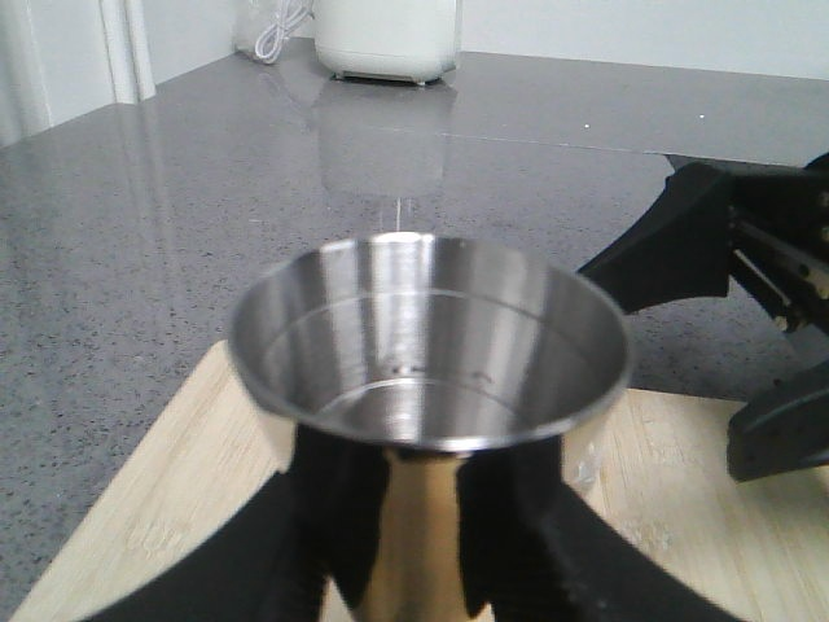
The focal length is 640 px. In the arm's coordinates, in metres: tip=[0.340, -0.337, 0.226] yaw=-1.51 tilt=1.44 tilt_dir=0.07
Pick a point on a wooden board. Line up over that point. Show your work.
Wooden board: pixel (746, 544)
Spot straight below the gripper: (413, 466)
Offset right in the picture ≈ 0.116 m
Offset up in the picture ≈ 0.066 m (measured parallel to the ground, though from here the point appears below the landing spot)
Picture right, in the arm's axes = (cos(yaw), sin(yaw)) = (cos(-1.51), sin(-1.51)) = (0.061, -0.998)
Picture up, in the arm's axes = (-sin(yaw), cos(yaw)) = (0.998, 0.061)
Move = offset right · picture right + offset up · picture up = 0.116 · (0.061, -0.998) + 0.066 · (0.998, 0.061) = (0.073, -0.112) m
Goal = tip + move = (0.340, -0.337) + (0.073, -0.112) = (0.413, -0.449) m
Length of the move = √(0.073² + (-0.112)²) = 0.134 m
Lined up before the move (within 0.02 m)? 0.134 ≥ 0.02, so no
